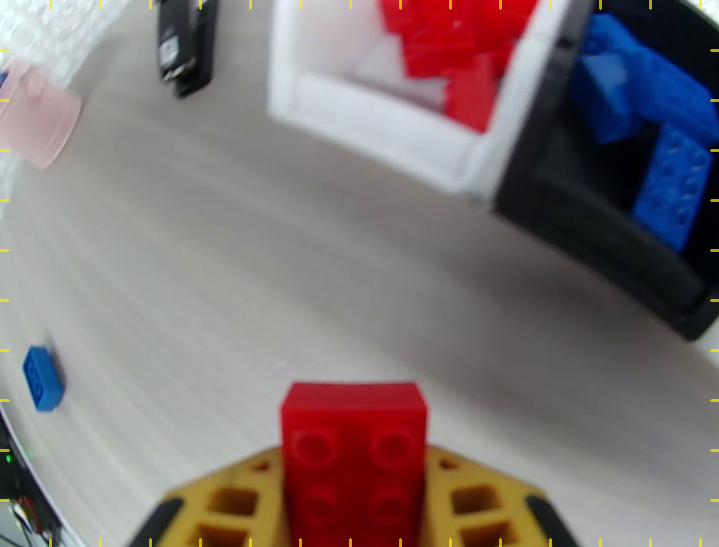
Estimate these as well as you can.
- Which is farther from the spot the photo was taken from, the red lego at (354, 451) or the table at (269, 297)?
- the table
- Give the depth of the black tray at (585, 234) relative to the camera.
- 5.0 inches
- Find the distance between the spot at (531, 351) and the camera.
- 6.2 inches
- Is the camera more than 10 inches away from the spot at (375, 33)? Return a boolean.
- false
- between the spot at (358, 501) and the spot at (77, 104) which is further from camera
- the spot at (77, 104)
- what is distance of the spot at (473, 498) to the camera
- 2.5 inches
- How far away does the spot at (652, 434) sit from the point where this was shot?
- 5.1 inches
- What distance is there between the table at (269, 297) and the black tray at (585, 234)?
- 6.0 inches
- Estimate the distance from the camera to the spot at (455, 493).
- 2.6 inches
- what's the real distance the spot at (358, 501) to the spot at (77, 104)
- 17.5 inches
